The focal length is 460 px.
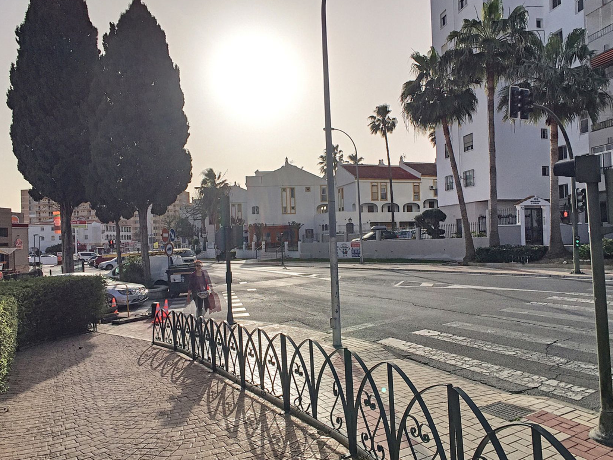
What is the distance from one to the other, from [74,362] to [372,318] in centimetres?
686

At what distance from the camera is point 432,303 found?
13.4m

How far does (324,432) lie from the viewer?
4675mm

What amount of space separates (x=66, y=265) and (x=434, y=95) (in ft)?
76.0

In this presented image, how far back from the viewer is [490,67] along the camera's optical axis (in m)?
26.6

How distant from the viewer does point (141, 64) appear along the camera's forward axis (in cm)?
2379

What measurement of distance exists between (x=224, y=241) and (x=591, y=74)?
2323 cm

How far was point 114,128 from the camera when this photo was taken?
22.7 metres

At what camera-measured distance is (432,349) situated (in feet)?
27.5

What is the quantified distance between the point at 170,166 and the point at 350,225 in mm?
30901

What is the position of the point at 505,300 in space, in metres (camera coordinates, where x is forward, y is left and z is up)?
(13.11, -5.80, -2.05)

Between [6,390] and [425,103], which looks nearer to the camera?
[6,390]

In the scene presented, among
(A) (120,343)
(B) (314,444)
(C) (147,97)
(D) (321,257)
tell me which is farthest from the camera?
(D) (321,257)

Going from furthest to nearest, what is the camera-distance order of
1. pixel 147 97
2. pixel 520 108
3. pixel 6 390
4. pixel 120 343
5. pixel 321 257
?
1. pixel 321 257
2. pixel 147 97
3. pixel 520 108
4. pixel 120 343
5. pixel 6 390

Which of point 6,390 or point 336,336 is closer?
point 6,390

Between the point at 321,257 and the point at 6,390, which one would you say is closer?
the point at 6,390

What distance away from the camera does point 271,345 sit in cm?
568

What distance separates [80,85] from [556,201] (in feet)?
86.3

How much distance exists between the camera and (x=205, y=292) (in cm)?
1220

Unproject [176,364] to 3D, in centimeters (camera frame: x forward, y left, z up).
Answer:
(812, 228, -237)

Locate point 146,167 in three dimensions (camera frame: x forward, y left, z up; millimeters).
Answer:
(23250, 7890, 3062)

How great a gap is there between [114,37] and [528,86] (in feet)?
71.0

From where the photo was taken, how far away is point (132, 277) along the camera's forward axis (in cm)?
2400
